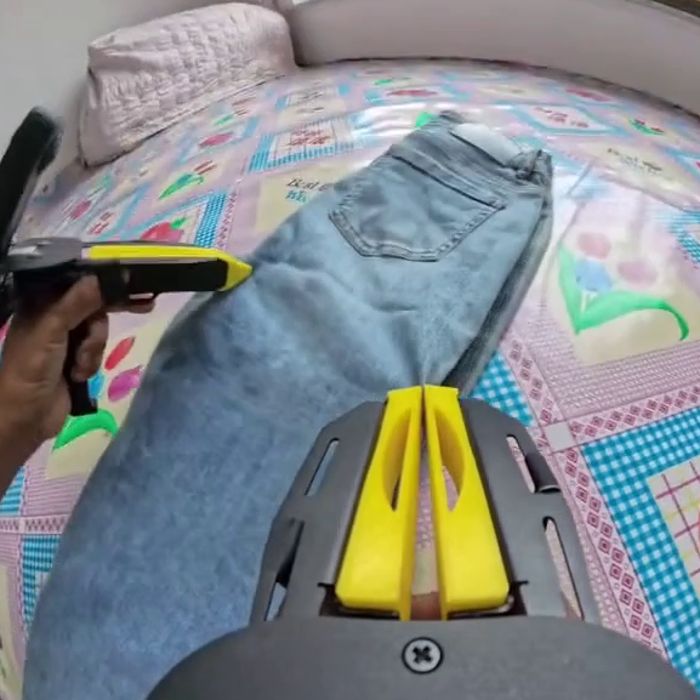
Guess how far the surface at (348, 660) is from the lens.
4.3 cm
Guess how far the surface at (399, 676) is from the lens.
3.8 cm
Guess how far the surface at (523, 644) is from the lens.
3.8 cm
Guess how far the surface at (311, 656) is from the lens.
4.4 cm
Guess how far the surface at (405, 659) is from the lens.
4.1 cm
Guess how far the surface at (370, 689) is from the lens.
3.7 cm
